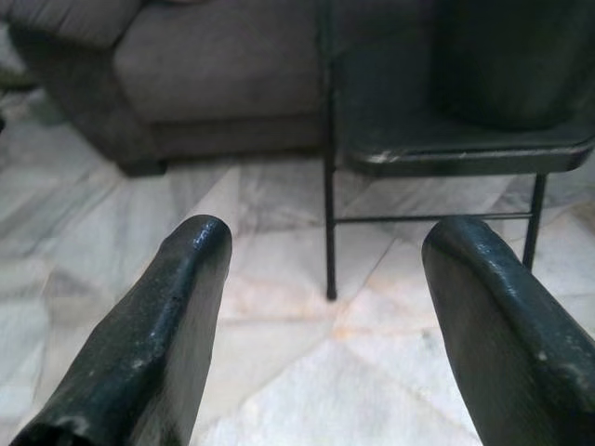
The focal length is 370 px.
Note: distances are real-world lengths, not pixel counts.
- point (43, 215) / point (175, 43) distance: 626 millimetres
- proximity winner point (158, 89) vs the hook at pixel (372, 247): Not in this picture
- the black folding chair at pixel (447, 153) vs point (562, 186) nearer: The black folding chair at pixel (447, 153)
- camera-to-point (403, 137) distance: 527 millimetres
